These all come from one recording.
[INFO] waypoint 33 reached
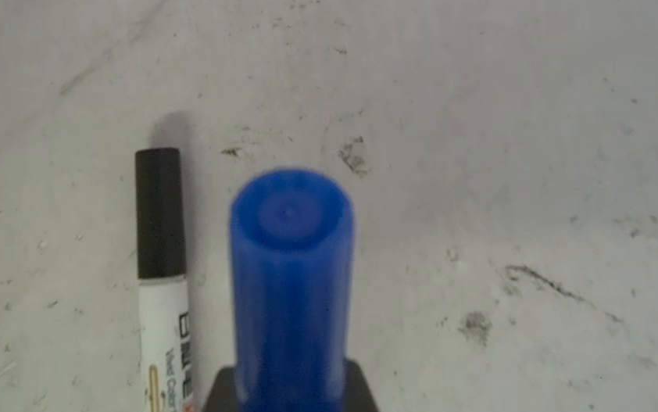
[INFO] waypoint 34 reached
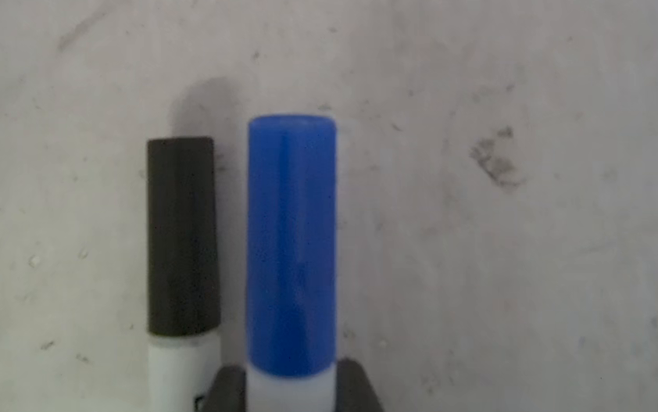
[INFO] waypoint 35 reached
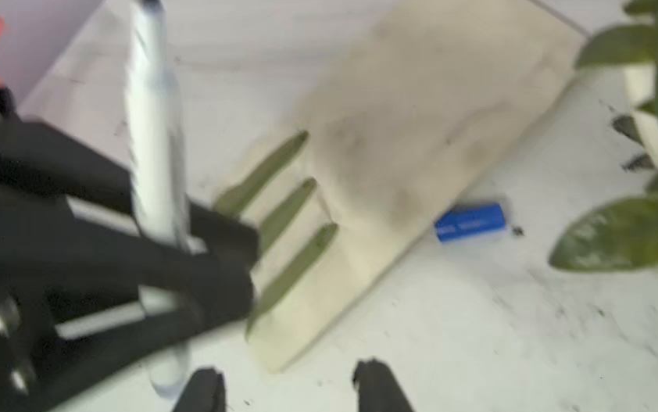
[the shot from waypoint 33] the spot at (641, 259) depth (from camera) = 16 cm
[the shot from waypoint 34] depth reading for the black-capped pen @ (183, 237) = 10 cm
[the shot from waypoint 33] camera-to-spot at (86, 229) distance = 16 cm
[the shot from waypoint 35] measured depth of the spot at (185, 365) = 17 cm
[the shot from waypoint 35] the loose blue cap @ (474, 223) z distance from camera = 29 cm
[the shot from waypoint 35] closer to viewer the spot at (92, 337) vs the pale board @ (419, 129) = the spot at (92, 337)
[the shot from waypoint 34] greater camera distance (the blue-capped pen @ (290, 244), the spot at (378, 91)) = the spot at (378, 91)
